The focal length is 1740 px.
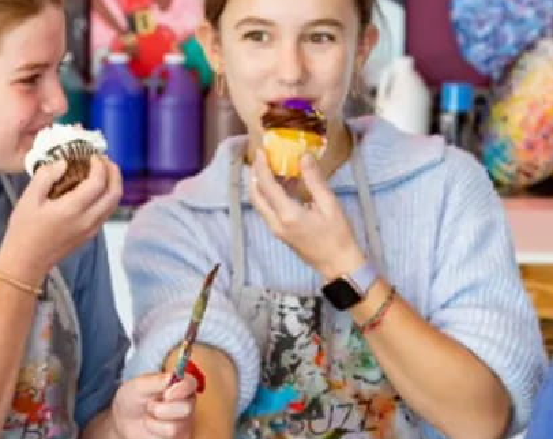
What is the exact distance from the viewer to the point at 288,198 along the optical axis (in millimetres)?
1610

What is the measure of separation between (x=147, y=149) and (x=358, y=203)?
222 cm

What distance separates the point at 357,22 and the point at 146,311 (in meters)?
0.35

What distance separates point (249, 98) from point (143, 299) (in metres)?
0.22

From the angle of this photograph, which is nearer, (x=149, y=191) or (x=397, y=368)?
(x=397, y=368)

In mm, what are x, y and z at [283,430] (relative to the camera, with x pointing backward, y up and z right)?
(-1669, -202, 7)

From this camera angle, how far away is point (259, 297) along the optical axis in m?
1.69

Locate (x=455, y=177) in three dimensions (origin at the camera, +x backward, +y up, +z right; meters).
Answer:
(-1.73, 0.04, 0.18)

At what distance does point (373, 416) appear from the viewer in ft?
5.50

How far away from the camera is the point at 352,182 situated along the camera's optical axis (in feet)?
5.68

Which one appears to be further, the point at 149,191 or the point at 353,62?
the point at 149,191

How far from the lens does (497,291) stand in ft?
5.45

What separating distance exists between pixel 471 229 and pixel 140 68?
7.80 ft

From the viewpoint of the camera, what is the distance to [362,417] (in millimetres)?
1675

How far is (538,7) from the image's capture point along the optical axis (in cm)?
398

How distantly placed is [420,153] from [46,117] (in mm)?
373

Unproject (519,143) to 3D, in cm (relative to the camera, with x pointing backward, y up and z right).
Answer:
(-362, 16, 51)

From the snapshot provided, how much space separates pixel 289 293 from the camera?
5.57 ft

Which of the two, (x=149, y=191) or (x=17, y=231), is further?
(x=149, y=191)

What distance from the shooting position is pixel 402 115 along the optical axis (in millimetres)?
3812

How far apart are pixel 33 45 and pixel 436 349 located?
1.55ft
